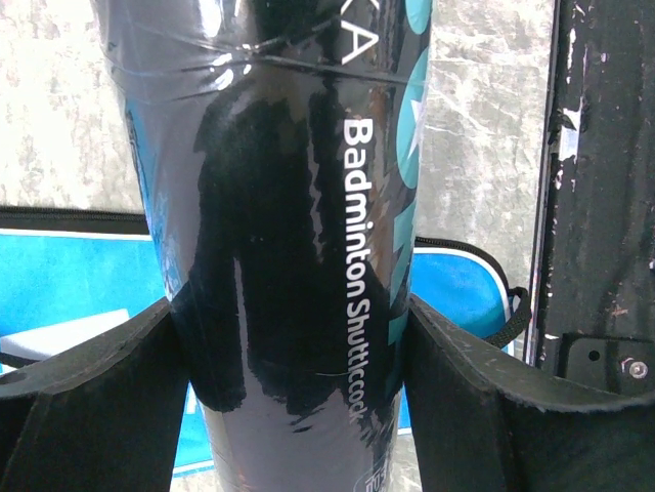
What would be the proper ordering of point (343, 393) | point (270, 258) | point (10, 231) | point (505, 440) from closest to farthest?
point (505, 440), point (270, 258), point (343, 393), point (10, 231)

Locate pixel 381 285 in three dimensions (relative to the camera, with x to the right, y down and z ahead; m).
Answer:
(0.012, 0.009, 0.098)

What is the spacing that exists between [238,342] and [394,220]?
4.3cm

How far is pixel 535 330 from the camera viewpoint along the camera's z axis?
266 mm

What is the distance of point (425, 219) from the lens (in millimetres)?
266

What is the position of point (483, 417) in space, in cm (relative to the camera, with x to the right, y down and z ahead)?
(2.5, 2.8, 7.1)

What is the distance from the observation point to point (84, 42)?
269mm

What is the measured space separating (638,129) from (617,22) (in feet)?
0.21

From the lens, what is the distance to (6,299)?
262 millimetres

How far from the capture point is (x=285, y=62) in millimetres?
70

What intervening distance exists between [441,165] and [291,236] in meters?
0.20

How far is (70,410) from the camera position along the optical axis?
6.7 centimetres

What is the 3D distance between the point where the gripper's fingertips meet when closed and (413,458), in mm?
177

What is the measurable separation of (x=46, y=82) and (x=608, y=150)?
343 mm

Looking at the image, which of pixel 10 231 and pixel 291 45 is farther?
pixel 10 231

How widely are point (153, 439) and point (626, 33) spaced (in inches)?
12.38

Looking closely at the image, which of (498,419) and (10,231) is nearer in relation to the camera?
(498,419)

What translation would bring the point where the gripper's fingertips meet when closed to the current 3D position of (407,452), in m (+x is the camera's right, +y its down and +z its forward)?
(0.058, 0.108, 0.121)

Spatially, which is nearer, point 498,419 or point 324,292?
point 498,419

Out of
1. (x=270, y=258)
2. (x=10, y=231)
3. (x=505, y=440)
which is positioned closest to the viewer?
(x=505, y=440)

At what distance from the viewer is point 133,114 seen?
0.08 metres

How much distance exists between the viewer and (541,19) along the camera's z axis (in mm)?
261

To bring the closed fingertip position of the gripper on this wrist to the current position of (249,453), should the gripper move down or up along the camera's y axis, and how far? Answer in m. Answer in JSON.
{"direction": "down", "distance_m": 0.037}

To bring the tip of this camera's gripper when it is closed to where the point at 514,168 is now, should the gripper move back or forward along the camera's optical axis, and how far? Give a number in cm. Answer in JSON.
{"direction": "forward", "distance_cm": 11.5}

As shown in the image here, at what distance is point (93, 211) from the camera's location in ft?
0.89

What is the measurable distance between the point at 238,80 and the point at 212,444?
4.19 inches

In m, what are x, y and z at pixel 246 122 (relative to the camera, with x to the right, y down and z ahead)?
(-0.014, -0.021, 0.074)
